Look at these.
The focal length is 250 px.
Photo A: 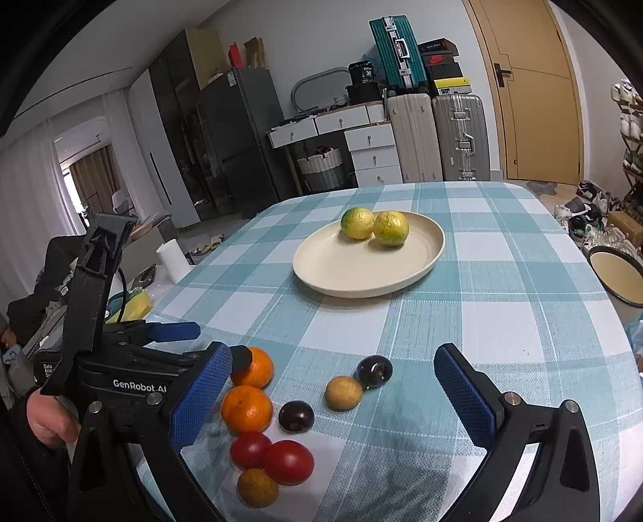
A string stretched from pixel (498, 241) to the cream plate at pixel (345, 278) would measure 0.24 m.
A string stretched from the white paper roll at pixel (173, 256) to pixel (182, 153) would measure 2.84 m.
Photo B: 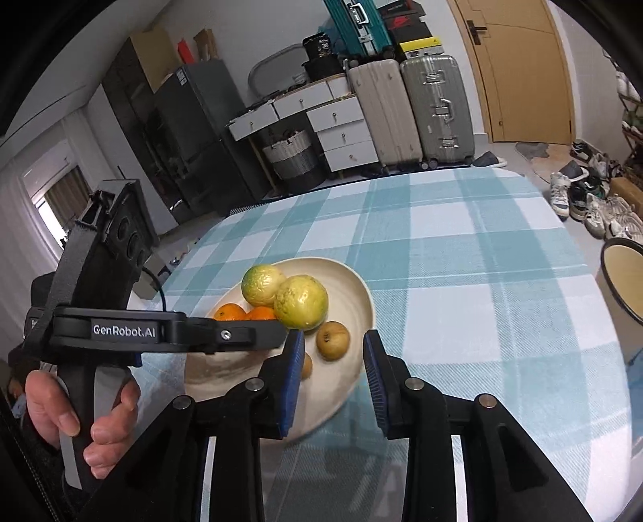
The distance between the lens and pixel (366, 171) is 1.71 m.
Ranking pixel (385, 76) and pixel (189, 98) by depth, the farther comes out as pixel (189, 98).
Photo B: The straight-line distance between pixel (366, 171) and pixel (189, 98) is 1.80 m.
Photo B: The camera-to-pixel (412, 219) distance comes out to 0.32 m.
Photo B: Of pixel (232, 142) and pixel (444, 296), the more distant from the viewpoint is pixel (232, 142).
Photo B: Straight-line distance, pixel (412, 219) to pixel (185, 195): 3.09 m.
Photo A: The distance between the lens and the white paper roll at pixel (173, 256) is 0.68 m.
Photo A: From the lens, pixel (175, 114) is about 2.16 m away.
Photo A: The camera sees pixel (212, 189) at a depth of 2.75 m.
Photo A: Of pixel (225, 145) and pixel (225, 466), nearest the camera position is pixel (225, 466).
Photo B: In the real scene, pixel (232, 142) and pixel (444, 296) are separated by 2.38 m, point to point.
